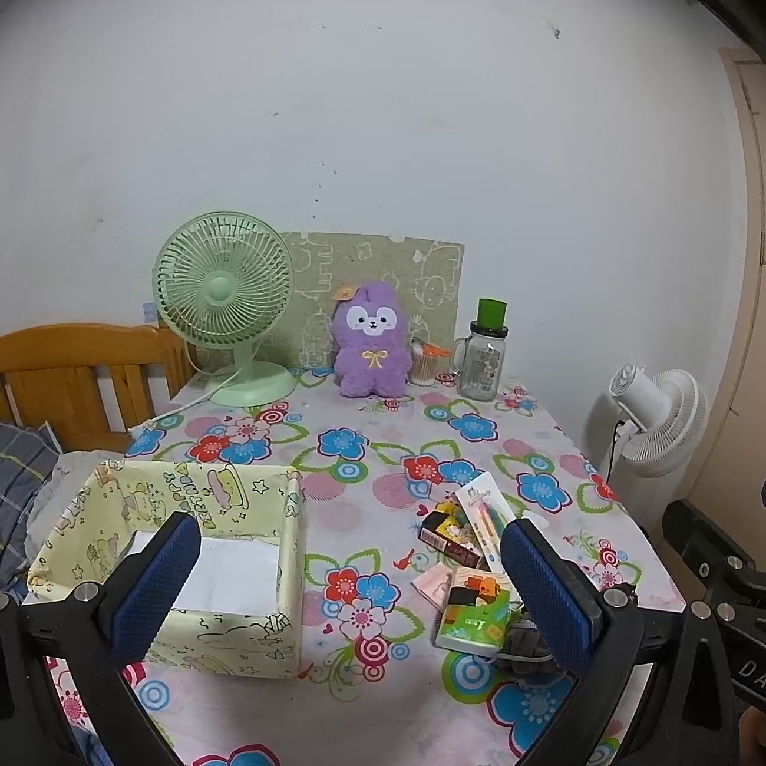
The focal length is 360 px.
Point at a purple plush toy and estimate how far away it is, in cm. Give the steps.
Pixel: (368, 325)
Edge pixels: (338, 344), (406, 337)
Span in the image = √((406 − 338)² + (344 − 337)²) = 68 px
Actual span ≈ 12.4 cm
Depth = focal length × actual span ÷ span in the image = 360 × 12.4 ÷ 68 = 65.6 cm
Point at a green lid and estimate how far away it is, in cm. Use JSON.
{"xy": [489, 309], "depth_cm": 58.9}
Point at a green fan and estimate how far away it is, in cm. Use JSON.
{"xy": [224, 267], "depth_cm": 46.6}
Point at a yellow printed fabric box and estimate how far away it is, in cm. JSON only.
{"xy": [234, 620], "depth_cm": 17.1}
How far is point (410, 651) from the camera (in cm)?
24.5
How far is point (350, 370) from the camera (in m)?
0.637
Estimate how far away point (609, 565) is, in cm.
30.2
